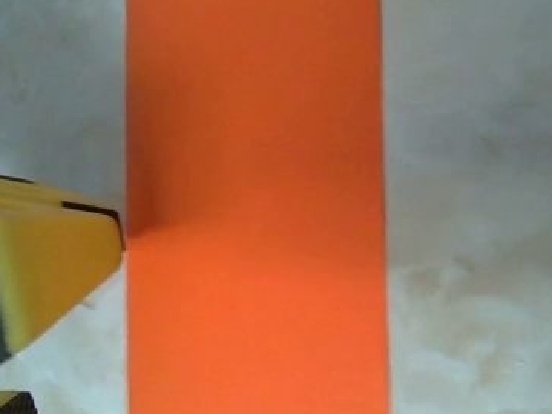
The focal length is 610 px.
What's the camera depth reading for the point at (x=345, y=115)? Round it. About 15 centimetres
What's the camera depth reading for the narrow bright orange rectangle located at (x=255, y=218)? Round it. About 17 centimetres
What's the camera depth reading for the point at (x=247, y=328)? Round it. About 17 centimetres
What's the camera depth reading for the point at (x=60, y=258)? Round it. About 16 centimetres
What's the camera depth reading for the point at (x=11, y=408)? Round it. About 9 centimetres
What's the camera depth reading for the point at (x=483, y=207)? Round it. About 13 centimetres
